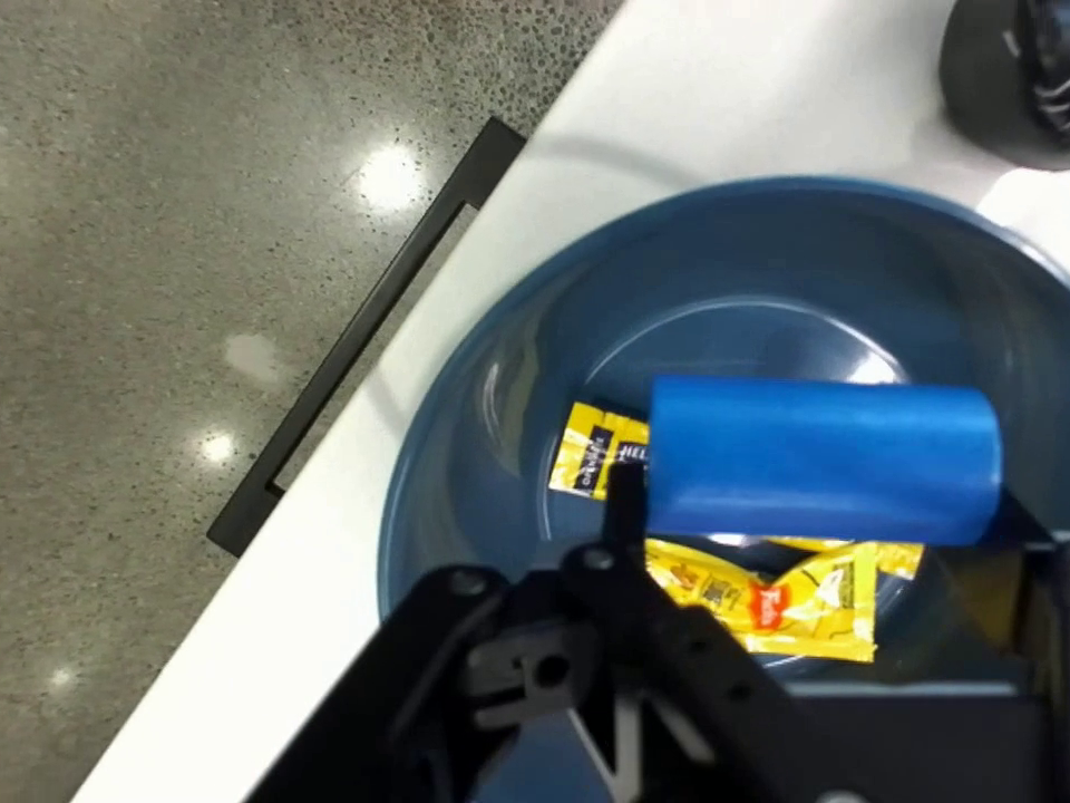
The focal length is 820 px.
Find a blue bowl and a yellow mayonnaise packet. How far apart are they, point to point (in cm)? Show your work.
Blue bowl: at (774, 277), depth ≈ 21.0 cm
Yellow mayonnaise packet: at (605, 438), depth ≈ 22.1 cm
Gap across the image ≈ 6.1 cm
Depth gap = 22.1 - 21.0 = 1.1 cm
Distance = √(gap across the image² + depth gap²) = √(6.1² + 1.1²) = 6.2 cm
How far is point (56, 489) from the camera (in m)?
1.123
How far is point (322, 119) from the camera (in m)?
1.018
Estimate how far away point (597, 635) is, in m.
0.108
